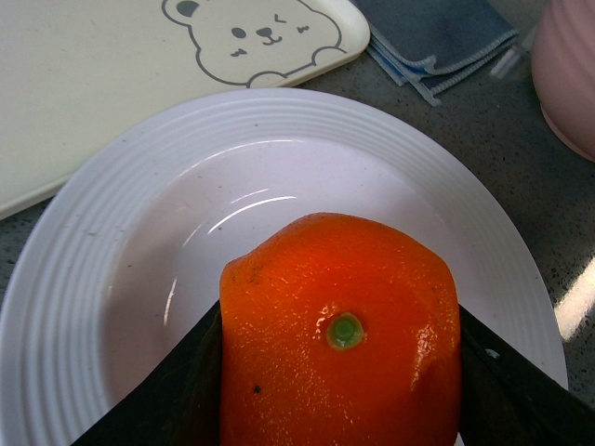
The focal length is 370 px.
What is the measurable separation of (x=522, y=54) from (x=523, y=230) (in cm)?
18.2

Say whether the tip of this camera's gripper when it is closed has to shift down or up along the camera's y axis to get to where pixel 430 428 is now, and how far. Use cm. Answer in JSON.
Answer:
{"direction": "down", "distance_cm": 1.9}

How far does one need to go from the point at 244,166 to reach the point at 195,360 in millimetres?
116

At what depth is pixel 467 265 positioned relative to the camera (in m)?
0.173

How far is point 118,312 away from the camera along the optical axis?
13.2cm

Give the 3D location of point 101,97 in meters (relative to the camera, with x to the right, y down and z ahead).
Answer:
(-0.106, -0.072, 0.201)

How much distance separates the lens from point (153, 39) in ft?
0.748

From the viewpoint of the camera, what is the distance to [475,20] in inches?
11.91

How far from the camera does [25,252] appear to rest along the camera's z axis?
4.92 inches

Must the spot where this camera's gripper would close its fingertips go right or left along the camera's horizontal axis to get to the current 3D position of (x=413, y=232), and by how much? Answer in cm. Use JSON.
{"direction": "right", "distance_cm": 4.9}

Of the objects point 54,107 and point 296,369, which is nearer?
point 296,369

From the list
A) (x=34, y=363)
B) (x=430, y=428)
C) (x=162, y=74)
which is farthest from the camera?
(x=162, y=74)

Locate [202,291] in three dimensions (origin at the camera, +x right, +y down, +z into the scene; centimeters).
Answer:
(-4.0, 2.7, 15.7)

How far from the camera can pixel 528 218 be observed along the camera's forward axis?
230 millimetres

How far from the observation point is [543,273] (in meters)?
0.212

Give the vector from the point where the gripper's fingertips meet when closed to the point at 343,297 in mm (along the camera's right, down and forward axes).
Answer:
(1, -6, -22)

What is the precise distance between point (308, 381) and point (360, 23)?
266mm

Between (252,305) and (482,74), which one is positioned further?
(482,74)

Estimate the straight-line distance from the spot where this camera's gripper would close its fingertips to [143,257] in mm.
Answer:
82

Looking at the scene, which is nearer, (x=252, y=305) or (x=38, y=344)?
(x=252, y=305)

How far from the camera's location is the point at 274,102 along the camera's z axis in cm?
18.3

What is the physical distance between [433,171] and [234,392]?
15.2 cm

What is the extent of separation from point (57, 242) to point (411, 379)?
4.89 inches

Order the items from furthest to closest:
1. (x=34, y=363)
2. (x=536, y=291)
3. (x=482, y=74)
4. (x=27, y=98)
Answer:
1. (x=482, y=74)
2. (x=27, y=98)
3. (x=536, y=291)
4. (x=34, y=363)

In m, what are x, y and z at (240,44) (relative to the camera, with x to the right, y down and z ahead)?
(-0.037, -0.121, 0.241)

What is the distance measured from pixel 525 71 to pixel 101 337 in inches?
13.89

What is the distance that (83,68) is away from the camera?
0.207 meters
